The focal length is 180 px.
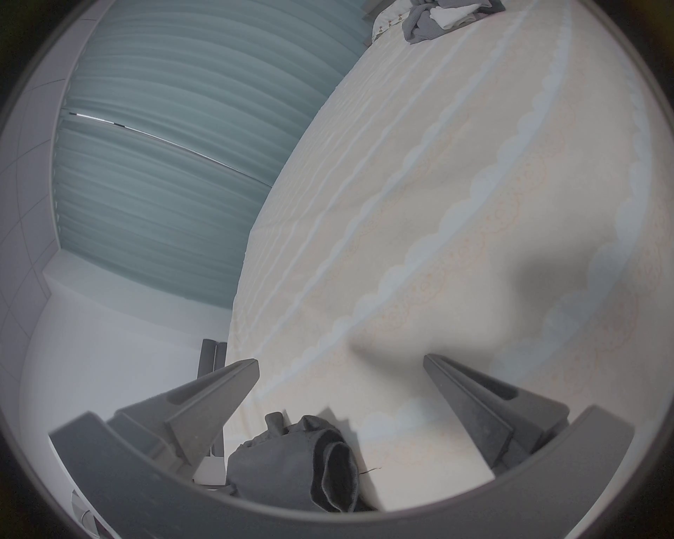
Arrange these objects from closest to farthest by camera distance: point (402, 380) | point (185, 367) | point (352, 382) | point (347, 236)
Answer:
point (402, 380) < point (352, 382) < point (347, 236) < point (185, 367)

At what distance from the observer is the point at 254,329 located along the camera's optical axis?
35.4 cm

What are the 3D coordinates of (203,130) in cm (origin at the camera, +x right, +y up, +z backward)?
(-92.9, 97.1, -88.4)

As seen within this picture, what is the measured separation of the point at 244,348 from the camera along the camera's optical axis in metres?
0.386

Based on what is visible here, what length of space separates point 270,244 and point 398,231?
1.297 ft

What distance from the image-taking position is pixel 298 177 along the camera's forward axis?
47.4cm

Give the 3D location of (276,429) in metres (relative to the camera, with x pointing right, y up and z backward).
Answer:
(-0.061, -0.162, -0.143)

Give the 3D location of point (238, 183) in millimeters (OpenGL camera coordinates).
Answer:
(-761, 668, -1220)

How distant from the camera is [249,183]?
49.00 inches

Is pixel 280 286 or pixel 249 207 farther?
pixel 249 207

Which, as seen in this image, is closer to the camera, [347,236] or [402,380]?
[402,380]

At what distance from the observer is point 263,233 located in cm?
63.0

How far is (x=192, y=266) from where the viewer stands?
1.578 m

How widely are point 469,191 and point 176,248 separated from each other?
2096 mm

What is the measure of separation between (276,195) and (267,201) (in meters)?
0.289

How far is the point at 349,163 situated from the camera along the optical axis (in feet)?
0.758

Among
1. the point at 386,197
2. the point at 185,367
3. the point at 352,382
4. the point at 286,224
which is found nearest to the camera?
the point at 352,382

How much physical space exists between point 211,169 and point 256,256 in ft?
3.529

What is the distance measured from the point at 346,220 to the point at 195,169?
5.051 ft

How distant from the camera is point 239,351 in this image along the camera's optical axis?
16.42 inches

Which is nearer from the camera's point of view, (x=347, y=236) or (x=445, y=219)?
(x=445, y=219)

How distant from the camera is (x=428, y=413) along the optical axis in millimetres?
71

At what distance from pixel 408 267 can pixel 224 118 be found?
152.0 centimetres
